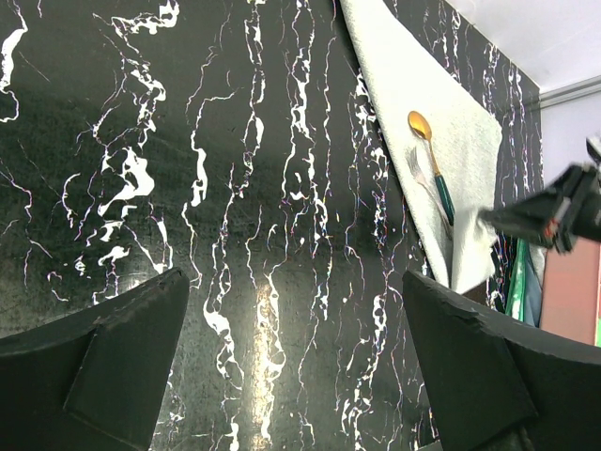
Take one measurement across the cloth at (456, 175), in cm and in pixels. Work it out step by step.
True span ≈ 41.8 cm
Opposite edges: (407, 30), (490, 274)
Apparent span = √((490 − 407)² + (274 − 30)²) = 258 px
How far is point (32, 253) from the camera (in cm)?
24.6
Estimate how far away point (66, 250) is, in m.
0.258
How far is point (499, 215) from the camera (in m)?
0.477
